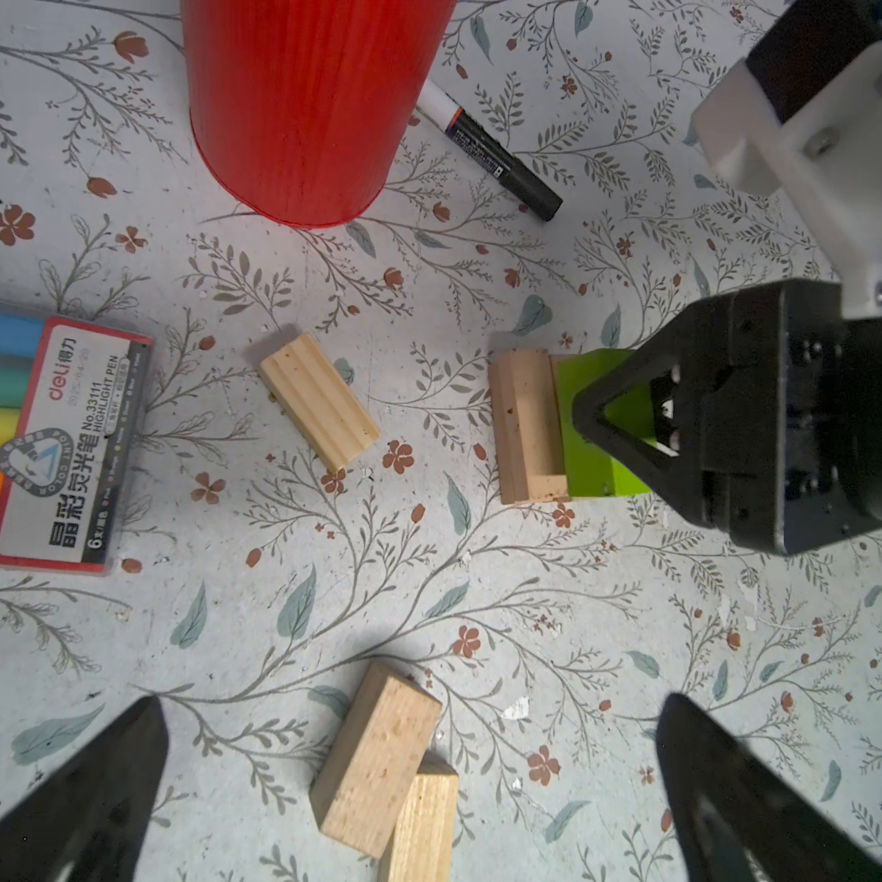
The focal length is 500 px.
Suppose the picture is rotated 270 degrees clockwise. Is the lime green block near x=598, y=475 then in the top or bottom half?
top
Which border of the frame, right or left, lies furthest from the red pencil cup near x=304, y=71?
right
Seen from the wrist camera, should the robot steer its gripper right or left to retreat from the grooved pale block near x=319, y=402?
right
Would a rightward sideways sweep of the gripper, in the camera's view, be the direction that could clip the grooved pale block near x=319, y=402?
no
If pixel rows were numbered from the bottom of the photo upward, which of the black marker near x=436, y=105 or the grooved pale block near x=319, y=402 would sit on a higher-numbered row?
the black marker
